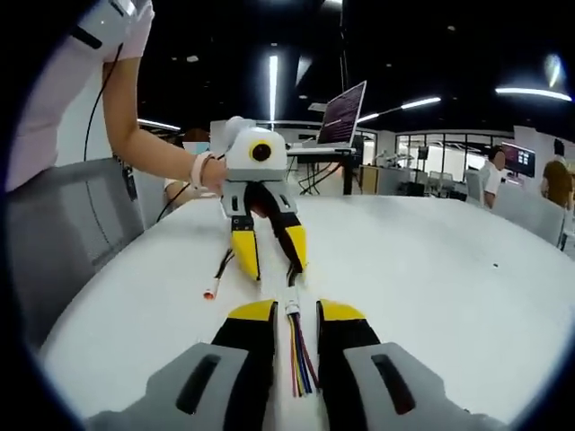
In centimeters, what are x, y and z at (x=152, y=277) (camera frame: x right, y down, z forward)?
(-16.8, 6.9, 17.1)

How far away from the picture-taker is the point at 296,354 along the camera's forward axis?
0.104 meters

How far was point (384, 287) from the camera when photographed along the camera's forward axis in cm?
17.5

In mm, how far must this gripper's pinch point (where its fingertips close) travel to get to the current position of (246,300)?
67

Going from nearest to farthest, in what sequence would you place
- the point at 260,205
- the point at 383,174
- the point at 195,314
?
the point at 195,314 → the point at 260,205 → the point at 383,174

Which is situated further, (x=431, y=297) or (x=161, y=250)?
(x=161, y=250)

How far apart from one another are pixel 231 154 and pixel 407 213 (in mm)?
454

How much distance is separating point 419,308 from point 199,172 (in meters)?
0.341

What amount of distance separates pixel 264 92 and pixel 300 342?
4.864 meters

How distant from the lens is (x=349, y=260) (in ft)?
0.760

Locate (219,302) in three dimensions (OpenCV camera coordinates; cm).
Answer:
(-6.8, 7.7, 15.3)

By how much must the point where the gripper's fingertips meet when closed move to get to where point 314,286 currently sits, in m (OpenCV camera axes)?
(0.010, 0.014, 0.054)

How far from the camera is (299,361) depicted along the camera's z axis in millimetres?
98

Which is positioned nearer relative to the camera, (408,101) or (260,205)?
(260,205)

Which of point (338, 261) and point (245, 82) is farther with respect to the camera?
point (245, 82)

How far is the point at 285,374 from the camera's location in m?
0.090

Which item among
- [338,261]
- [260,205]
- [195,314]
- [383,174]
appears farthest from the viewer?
[383,174]

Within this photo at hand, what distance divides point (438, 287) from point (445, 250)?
119 mm

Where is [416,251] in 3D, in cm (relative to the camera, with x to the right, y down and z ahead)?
(18.8, 5.1, 24.5)

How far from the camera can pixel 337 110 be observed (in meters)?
0.662

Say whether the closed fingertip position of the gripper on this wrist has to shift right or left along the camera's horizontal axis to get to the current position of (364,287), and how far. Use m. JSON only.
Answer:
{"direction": "right", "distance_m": 0.062}

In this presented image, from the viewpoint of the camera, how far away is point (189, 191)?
0.803 metres

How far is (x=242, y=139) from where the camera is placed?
0.674ft

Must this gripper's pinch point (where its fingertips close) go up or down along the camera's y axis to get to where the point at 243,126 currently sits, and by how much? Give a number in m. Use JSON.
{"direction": "up", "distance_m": 0.175}

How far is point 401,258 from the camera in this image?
0.231 metres

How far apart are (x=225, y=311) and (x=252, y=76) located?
4170 millimetres

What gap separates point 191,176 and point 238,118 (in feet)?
0.427
